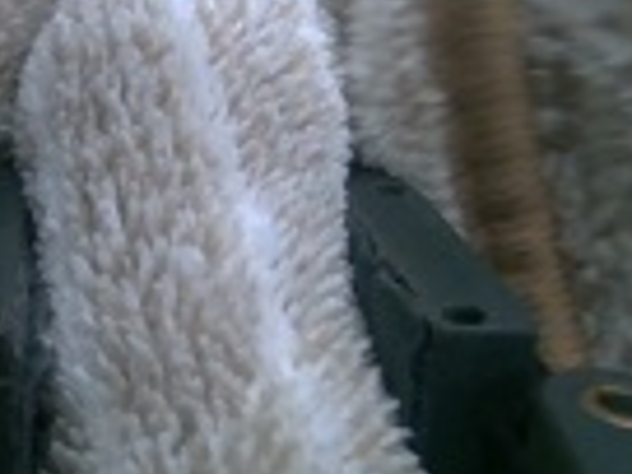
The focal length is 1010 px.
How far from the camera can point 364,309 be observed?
3.52 inches

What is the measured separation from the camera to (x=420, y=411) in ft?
0.27

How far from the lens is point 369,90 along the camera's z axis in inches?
4.24

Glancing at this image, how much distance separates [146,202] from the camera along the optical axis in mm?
85

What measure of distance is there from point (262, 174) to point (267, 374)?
1.8 cm

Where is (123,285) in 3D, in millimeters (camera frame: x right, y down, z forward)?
(-16, 4, 83)

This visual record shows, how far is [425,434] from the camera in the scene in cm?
8.2

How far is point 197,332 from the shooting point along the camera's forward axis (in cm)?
8.1

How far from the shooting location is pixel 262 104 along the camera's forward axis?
0.300 ft

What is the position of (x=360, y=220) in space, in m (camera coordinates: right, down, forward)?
(0.003, -0.002, 0.094)

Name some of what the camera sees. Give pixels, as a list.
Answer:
- towel (206,53)

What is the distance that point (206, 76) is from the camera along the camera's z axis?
0.09m

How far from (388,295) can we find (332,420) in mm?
12
